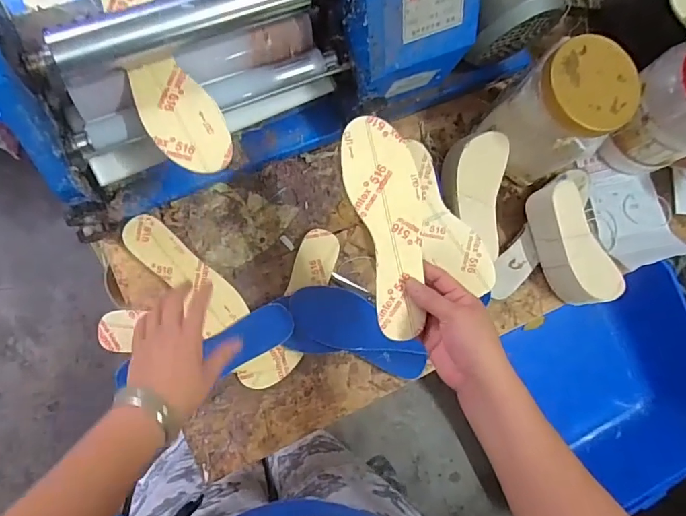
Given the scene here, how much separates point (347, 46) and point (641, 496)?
1.399 m

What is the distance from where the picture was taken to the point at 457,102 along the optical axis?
0.723 meters

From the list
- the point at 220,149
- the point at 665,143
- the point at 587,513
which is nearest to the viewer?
the point at 587,513

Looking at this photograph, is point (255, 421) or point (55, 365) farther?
point (55, 365)

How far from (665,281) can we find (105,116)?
1302 mm

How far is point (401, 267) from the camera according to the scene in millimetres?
483

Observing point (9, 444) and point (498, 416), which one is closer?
point (498, 416)

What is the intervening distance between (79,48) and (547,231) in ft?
1.969

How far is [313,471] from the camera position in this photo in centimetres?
65.7

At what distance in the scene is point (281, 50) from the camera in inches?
21.40

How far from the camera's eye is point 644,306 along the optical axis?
126.7cm

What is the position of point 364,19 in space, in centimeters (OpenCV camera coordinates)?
(2.1, -24.1, 48.4)

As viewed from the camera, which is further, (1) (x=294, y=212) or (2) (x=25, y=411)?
(2) (x=25, y=411)

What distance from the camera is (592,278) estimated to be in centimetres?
66.2

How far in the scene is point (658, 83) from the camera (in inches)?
25.80

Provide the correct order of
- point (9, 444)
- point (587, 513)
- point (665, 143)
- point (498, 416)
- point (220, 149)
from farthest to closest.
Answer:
1. point (9, 444)
2. point (665, 143)
3. point (220, 149)
4. point (498, 416)
5. point (587, 513)

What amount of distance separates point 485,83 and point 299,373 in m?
0.521

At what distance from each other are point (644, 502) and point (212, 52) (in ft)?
4.777

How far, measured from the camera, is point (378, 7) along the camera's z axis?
480 mm

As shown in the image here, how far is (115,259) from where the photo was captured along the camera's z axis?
0.596 meters

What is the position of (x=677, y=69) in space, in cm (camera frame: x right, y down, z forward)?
(42.9, -24.1, 63.1)

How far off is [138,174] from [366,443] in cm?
107.9

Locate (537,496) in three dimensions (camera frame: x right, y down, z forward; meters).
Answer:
(0.159, 0.196, 0.388)
